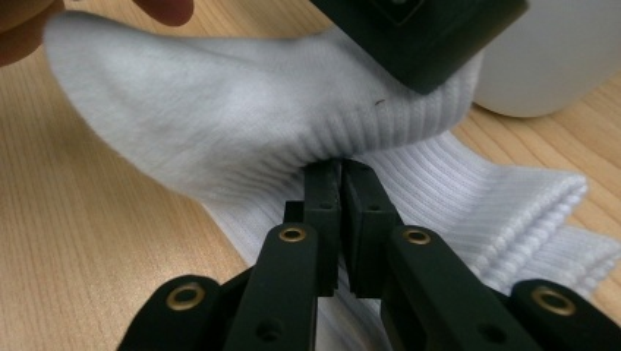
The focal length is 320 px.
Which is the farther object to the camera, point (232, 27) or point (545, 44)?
point (232, 27)

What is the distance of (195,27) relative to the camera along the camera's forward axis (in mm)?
170

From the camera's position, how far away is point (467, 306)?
0.167ft

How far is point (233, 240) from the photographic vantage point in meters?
0.104

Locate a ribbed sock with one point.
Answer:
[242,110]

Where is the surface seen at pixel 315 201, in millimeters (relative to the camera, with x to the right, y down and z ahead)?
(1, 6, 79)

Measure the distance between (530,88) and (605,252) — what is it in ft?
0.198

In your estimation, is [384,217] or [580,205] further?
[580,205]

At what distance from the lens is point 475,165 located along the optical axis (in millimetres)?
116

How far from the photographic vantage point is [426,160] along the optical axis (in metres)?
0.118

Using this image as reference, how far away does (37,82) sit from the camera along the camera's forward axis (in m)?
0.153

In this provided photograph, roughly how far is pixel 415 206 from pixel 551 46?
6.8 cm

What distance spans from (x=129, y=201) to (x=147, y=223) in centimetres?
1.3

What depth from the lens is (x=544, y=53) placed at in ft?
0.345

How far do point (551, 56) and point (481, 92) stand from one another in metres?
0.027

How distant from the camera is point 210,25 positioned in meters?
0.170

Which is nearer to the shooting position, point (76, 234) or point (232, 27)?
point (76, 234)

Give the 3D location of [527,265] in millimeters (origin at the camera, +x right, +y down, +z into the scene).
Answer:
(64, 26, 92)
